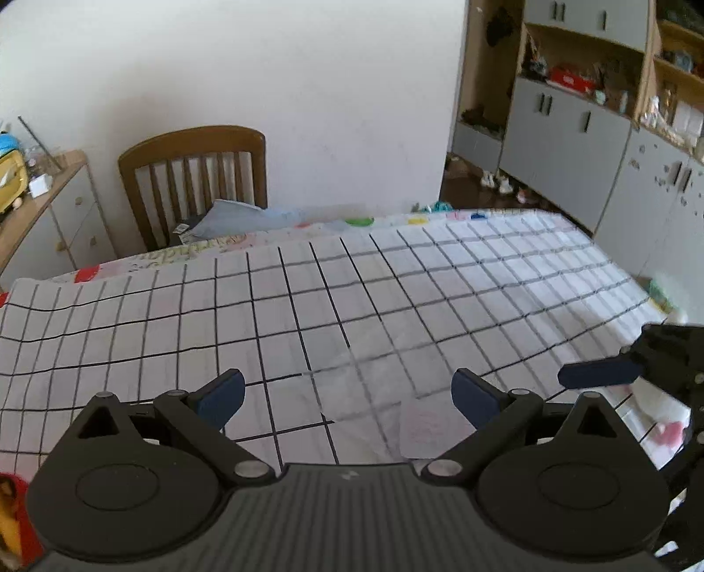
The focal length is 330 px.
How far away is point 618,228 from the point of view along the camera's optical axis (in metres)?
1.478

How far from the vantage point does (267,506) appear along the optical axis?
0.158 feet

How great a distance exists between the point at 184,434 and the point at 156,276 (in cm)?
33.4

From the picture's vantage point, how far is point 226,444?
6.7 centimetres

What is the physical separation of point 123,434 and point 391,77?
1.153 meters

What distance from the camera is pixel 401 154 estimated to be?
3.701ft

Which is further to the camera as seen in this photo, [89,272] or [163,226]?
[163,226]

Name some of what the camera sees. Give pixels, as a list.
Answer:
- red box (9, 506)

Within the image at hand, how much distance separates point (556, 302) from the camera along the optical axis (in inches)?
13.35

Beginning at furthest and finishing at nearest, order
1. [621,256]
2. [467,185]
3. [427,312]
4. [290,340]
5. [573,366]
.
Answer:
1. [467,185]
2. [621,256]
3. [427,312]
4. [290,340]
5. [573,366]

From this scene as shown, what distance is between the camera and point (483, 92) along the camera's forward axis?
240.0cm

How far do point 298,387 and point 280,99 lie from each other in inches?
35.81

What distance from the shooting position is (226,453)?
2.50 inches

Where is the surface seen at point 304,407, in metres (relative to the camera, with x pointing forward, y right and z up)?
(0.240, -0.033, -0.087)

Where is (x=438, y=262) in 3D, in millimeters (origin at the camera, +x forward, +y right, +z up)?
(380, 107, 37)

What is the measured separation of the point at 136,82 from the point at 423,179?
1.086 metres

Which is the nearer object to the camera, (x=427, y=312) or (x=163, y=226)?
(x=427, y=312)

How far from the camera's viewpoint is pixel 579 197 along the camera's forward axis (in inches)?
67.09
